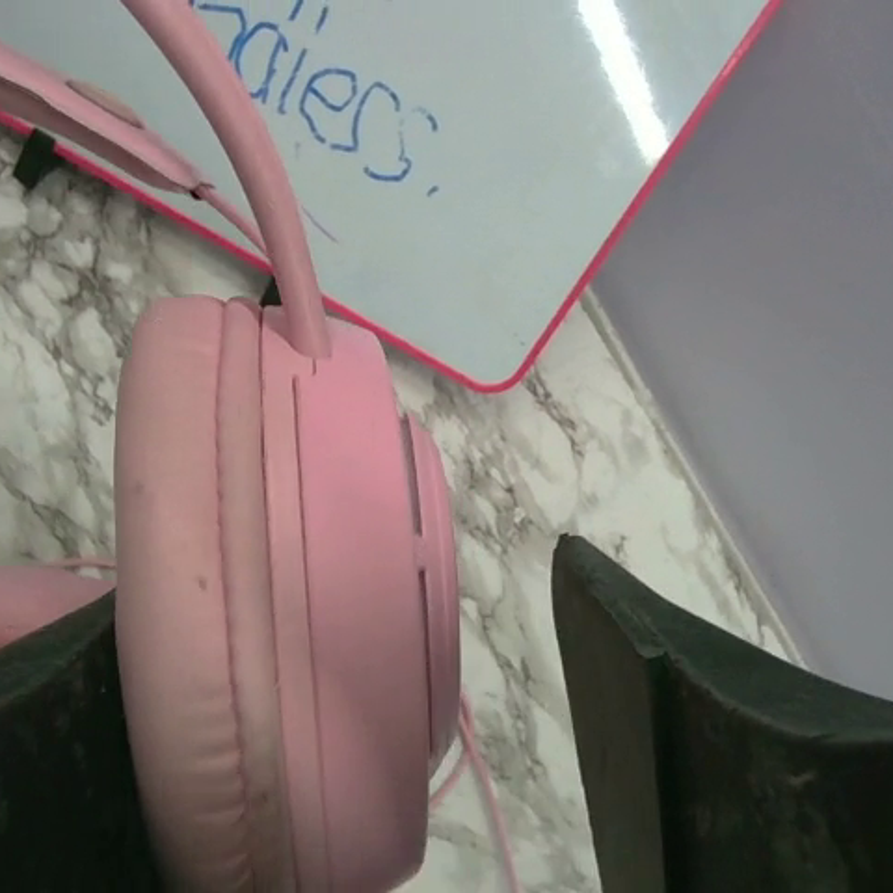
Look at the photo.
### Should the TCP slide left or right to align with the whiteboard seen at (477, 121)? Format: JSON
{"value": "right"}

### Could you tell me how far to the left or right the pink headphones seen at (285, 624) is from the fingers? Use inches. Format: JSON Positive means right.
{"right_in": -0.4}

### How far forward of the tool tip is the whiteboard seen at (477, 121), along the tool axis? Use inches. Format: JSON
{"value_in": 13.7}

